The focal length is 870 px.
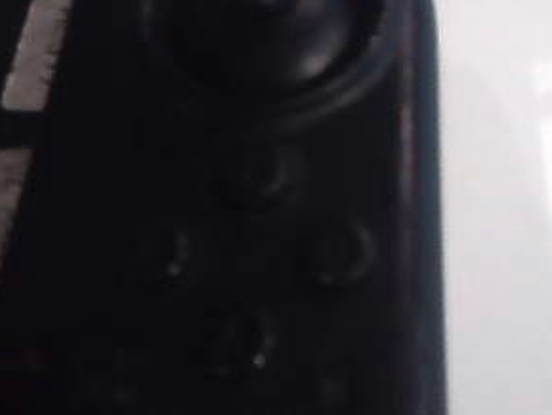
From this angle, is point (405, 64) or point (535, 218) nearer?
point (405, 64)

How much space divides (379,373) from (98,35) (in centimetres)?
5.0

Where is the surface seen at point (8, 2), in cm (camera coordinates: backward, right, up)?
(-11.3, -3.4, 2.6)

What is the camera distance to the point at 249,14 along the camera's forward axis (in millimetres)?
93

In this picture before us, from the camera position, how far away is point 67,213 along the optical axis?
9.1cm

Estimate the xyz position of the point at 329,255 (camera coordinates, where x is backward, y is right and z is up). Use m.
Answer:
(-0.083, 0.005, -0.005)

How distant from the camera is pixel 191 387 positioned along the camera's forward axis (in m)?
0.081

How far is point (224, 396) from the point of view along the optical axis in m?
0.080

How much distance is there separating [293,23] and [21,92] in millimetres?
35

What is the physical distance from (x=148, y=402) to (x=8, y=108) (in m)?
0.043

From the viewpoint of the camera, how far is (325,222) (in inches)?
3.35

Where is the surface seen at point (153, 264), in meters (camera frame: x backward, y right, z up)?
(-0.086, -0.012, -0.005)

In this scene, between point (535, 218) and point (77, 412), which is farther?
point (535, 218)

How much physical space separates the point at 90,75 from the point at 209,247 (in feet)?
0.086

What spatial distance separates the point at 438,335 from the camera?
8.4 cm

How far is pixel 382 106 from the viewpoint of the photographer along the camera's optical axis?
0.090 meters

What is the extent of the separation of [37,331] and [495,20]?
0.087 m

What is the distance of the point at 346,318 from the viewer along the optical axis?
8.1 cm

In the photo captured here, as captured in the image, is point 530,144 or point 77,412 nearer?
point 77,412

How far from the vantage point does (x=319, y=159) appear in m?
0.088

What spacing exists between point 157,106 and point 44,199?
1.5 centimetres
